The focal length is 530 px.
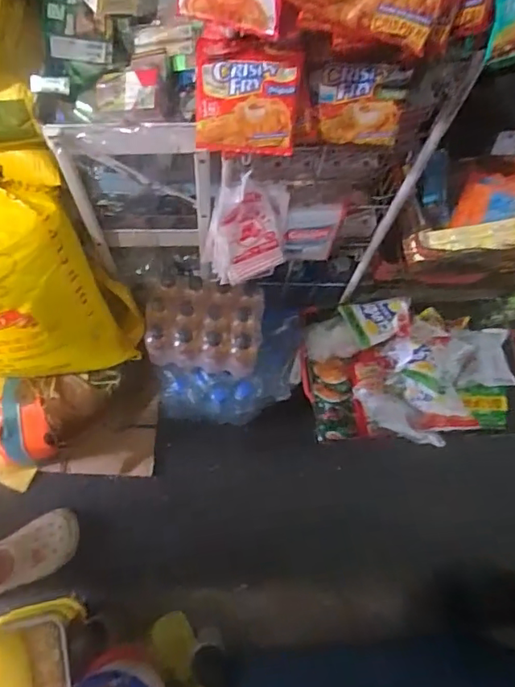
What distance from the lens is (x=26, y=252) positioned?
819 millimetres

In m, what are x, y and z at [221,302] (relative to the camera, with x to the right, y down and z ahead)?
(-0.083, -0.091, 1.132)

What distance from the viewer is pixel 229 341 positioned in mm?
1083

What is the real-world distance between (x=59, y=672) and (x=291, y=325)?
0.833m

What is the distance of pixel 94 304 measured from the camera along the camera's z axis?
104.6cm

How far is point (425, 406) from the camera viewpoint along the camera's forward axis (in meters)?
1.192

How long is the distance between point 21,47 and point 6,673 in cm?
101.8

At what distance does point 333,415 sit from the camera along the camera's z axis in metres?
1.289

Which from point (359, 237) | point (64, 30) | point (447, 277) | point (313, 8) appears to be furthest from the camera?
point (447, 277)

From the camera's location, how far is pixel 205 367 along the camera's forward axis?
3.922 ft

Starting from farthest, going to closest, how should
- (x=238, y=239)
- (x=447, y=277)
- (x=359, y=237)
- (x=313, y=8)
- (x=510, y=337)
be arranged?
(x=510, y=337), (x=447, y=277), (x=359, y=237), (x=238, y=239), (x=313, y=8)

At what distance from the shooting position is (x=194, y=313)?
1109 mm

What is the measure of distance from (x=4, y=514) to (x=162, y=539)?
1.395 ft

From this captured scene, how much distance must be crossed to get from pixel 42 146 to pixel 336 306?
29.99 inches

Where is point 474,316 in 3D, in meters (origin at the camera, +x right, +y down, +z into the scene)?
(0.554, -0.078, 1.474)

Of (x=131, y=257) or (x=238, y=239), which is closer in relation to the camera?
(x=238, y=239)

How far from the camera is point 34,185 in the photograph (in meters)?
0.886

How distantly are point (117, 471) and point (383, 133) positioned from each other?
1021 millimetres

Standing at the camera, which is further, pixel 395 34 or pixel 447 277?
pixel 447 277

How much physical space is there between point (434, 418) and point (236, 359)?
16.76 inches

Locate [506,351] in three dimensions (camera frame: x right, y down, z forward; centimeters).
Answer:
(55.9, 1.0, 131.1)

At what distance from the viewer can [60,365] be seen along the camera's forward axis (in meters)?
1.050
